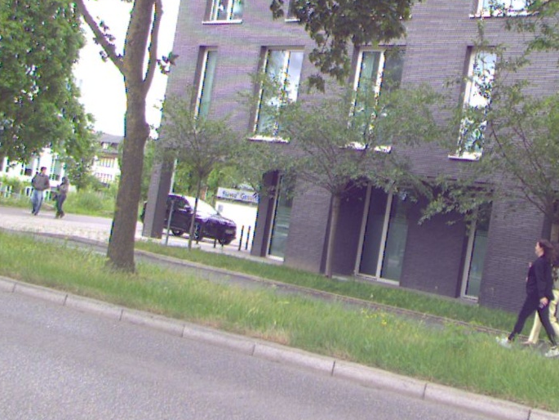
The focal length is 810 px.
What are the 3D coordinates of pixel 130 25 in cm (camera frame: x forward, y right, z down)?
(1214, -216, -260)

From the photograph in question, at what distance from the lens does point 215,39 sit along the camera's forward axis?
2583 cm

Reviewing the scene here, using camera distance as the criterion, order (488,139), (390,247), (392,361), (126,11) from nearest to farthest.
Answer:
(392,361) → (126,11) → (488,139) → (390,247)

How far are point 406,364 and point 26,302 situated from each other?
494 cm

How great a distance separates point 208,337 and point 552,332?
5.58m

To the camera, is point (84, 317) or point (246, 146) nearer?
point (84, 317)

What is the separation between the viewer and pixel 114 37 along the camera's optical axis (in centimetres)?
1251

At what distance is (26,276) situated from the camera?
11080 mm

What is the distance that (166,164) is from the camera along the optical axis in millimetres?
21953

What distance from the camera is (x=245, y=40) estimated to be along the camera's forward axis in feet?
81.8

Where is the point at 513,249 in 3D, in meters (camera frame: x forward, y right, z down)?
(18.42, 5.50, 0.89)

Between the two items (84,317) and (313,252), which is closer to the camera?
(84,317)

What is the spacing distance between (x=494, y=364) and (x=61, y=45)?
101 ft

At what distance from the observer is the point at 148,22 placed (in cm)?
1288

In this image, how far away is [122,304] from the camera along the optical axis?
32.5 feet

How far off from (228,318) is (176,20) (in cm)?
1926

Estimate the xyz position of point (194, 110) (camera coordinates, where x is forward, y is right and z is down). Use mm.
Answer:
(22635, -2287, -2626)

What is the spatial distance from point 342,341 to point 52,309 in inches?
144

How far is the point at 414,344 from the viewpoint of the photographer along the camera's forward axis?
30.9ft

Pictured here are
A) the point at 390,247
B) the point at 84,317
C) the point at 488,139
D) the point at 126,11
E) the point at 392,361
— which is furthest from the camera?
the point at 390,247

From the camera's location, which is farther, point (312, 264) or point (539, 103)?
point (312, 264)

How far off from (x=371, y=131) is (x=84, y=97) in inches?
972

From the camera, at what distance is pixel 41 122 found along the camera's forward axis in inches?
1425
